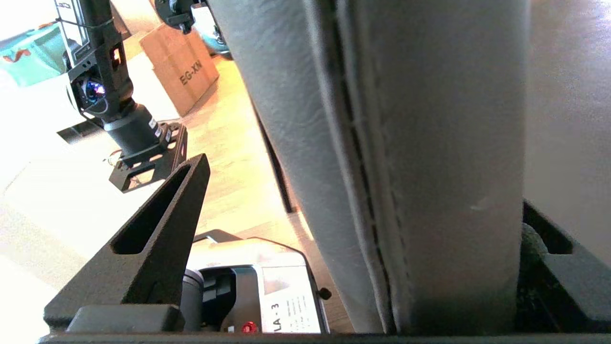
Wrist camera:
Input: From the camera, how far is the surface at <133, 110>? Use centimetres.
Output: 61 cm
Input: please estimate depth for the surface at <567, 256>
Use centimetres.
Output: 7 cm
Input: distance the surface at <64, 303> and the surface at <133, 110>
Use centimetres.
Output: 63 cm
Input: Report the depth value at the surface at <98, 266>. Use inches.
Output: 3 in
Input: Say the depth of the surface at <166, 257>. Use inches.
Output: 3 in
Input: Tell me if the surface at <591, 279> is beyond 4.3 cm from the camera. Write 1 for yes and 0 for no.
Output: 1
